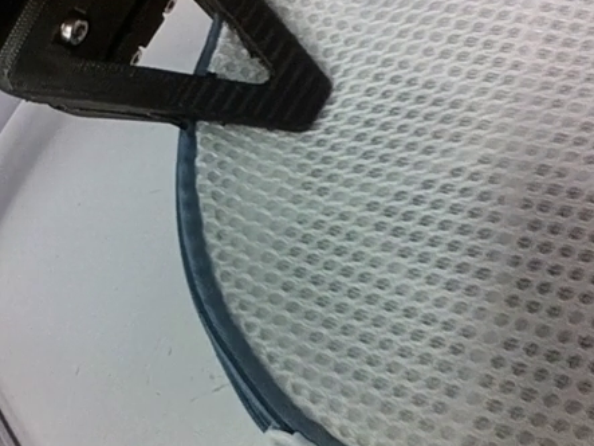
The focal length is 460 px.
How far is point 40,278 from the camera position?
0.329m

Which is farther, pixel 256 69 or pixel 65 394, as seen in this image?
pixel 65 394

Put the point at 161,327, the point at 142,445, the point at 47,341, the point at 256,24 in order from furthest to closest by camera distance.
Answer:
the point at 47,341
the point at 161,327
the point at 142,445
the point at 256,24

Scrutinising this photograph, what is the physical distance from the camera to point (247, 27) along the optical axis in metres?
0.107

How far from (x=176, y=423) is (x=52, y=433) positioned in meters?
0.111

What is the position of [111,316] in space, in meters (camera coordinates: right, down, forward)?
(-0.119, 0.059, 0.277)

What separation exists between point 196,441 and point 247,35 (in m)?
0.195

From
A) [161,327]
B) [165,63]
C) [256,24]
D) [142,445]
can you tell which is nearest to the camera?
[256,24]

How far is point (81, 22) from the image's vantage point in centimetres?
9.8

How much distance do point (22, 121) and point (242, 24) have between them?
0.498 m

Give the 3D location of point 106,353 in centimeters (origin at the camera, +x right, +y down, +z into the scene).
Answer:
(-12.0, 8.1, 26.6)

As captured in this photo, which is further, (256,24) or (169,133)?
(169,133)

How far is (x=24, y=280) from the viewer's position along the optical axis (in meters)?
0.340

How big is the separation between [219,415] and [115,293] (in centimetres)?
11.5

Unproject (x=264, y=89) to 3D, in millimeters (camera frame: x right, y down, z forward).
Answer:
(-8, -33, 112)

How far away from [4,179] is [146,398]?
34.5 centimetres

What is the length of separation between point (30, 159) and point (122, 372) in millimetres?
292

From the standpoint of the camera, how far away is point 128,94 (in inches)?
4.07

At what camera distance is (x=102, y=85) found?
0.331 ft

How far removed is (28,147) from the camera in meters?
0.440

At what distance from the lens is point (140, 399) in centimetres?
24.0

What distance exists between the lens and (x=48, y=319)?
30.5cm

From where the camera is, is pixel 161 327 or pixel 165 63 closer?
pixel 161 327
